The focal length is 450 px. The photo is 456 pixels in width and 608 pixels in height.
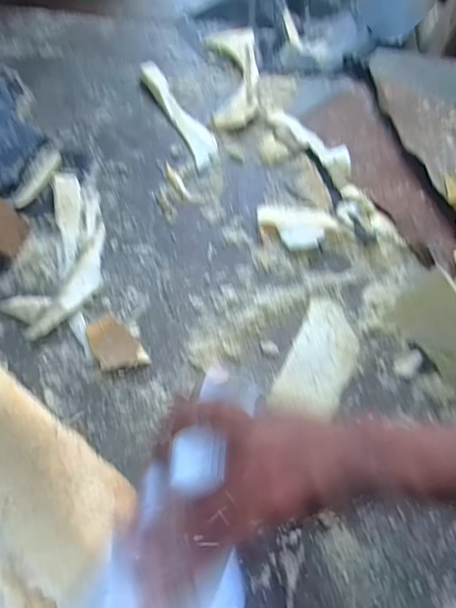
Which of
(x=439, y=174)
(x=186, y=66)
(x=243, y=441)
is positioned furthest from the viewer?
(x=186, y=66)

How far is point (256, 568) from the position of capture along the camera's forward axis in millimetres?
484

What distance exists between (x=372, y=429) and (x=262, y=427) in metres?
0.08

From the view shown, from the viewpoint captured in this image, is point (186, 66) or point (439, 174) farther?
point (186, 66)

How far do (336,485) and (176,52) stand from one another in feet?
2.52

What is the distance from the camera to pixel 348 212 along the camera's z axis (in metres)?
0.66

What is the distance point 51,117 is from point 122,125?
4.50 inches

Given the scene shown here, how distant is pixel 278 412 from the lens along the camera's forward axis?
549mm

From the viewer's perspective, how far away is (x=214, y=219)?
66.3cm

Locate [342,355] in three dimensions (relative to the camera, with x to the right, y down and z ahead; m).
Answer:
(0.147, 0.066, 0.580)

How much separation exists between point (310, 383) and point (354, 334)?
0.09 meters

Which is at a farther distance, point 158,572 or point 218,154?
point 218,154

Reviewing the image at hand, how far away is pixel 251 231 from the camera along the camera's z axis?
651mm

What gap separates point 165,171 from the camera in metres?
0.69

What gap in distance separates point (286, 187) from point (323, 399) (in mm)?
325

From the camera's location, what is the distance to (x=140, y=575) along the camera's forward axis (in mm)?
251

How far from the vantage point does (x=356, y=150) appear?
0.71 metres

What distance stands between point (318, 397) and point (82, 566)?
36.2 centimetres

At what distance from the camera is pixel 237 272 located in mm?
628

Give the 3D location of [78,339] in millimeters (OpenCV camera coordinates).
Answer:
(-192, 45, 579)

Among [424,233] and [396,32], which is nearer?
[424,233]

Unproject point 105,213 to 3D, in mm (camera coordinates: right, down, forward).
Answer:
(-178, -131, 654)

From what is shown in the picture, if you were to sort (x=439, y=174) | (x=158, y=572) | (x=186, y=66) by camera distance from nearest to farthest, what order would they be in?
(x=158, y=572), (x=439, y=174), (x=186, y=66)
